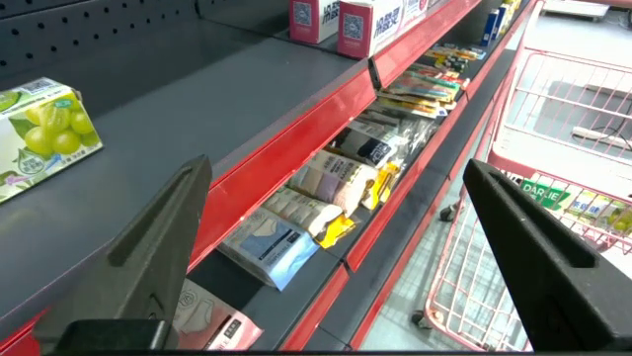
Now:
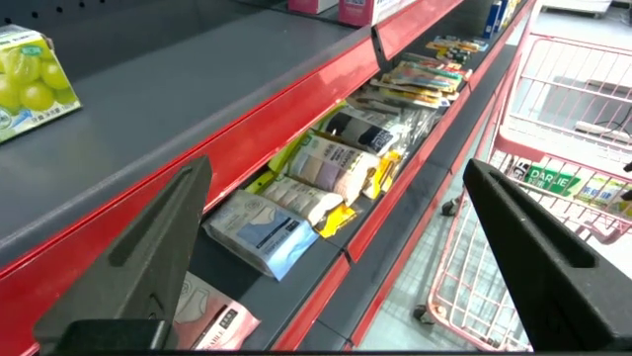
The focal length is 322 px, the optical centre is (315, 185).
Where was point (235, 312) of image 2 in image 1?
[239, 323]
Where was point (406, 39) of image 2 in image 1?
[402, 66]
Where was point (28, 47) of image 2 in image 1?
[60, 101]
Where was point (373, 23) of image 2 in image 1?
[370, 55]
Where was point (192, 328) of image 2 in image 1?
[197, 338]
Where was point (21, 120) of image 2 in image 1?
[52, 163]
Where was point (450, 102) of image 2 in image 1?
[448, 111]
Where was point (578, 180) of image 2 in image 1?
[568, 194]
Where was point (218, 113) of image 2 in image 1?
[228, 155]
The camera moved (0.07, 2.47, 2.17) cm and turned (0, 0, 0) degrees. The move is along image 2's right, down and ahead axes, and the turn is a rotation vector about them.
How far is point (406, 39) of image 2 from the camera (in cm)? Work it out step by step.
Match in image 1: (402, 66)
Lens distortion: small
With the camera's turn undone = (402, 66) rotated by (0, 0, 0) degrees = (402, 66)
Parallax in y = 66 - 39 = 27 px
Pixels from centre = 66 - 185 = -119 px
Depth = (focal length * move down - pixels from centre * move ahead) / parallax = (322 * 2.47 - (-119) * 2.17) / 27 = (795.34 - (-258.23)) / 27 = 1053.57 / 27 = 39.0 cm
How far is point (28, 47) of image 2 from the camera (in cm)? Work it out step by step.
Match in image 1: (60, 101)
Lens distortion: small
With the camera's turn undone = (60, 101) rotated by (0, 0, 0) degrees = (60, 101)
Parallax in y = 101 - 47 = 54 px
Pixels from centre = 101 - 185 = -84 px
Depth = (focal length * move down - pixels from centre * move ahead) / parallax = (322 * 2.47 - (-84) * 2.17) / 54 = (795.34 - (-182.28)) / 54 = 977.62 / 54 = 18.1 cm
